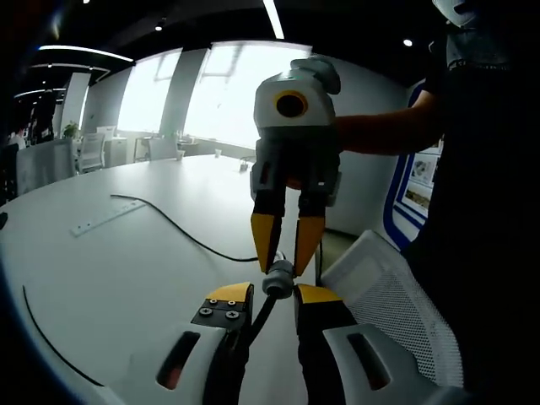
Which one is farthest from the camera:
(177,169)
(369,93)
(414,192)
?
(369,93)

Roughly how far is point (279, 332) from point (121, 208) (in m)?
0.567

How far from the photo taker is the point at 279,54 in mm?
2133

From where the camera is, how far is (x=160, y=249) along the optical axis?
339mm

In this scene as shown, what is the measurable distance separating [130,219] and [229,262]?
327 millimetres

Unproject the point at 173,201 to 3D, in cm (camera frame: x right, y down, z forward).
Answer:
(-36.7, -1.2, 58.5)

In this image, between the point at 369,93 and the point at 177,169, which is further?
the point at 369,93

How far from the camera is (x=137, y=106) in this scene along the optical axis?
2.878 m

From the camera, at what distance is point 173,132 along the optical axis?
280.2 centimetres

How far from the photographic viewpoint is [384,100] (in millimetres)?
1890

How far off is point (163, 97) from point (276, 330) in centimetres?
416.8

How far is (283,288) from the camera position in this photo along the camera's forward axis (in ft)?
0.362

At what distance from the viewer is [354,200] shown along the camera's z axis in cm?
238.4

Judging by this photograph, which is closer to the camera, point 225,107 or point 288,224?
point 288,224

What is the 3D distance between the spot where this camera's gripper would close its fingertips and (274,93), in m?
0.151

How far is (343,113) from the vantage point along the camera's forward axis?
2116 millimetres

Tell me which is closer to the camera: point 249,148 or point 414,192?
point 414,192

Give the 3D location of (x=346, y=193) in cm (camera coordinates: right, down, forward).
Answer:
(104.5, -15.5, 239.2)

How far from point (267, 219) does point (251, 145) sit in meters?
2.735

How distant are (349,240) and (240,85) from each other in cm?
303.3

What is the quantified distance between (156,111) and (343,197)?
13.069ft

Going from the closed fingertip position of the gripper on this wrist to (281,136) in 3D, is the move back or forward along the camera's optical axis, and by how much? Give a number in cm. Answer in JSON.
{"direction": "forward", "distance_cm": 5.0}

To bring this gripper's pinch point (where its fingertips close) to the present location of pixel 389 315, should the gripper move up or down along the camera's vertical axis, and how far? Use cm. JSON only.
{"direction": "down", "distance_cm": 11.4}

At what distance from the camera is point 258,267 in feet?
1.262

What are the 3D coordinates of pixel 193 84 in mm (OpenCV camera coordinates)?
(-1455, -2196, 2492)

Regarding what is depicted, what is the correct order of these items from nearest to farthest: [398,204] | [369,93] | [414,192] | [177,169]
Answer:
[177,169] → [414,192] → [398,204] → [369,93]

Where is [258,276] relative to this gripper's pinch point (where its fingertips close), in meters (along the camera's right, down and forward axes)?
(-0.034, 0.094, 0.242)
